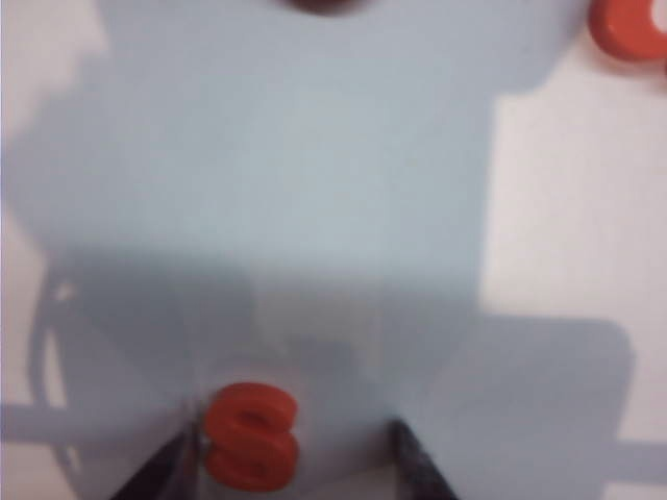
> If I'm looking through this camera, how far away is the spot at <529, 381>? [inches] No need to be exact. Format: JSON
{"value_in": 4}
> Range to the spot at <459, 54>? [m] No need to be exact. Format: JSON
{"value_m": 0.08}
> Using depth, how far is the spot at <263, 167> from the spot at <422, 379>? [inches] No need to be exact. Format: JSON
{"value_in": 2}
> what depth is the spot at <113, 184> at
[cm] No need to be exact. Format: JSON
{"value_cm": 9}
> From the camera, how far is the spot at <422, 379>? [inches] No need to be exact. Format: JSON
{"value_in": 4}
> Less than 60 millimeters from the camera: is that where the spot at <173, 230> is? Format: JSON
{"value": false}
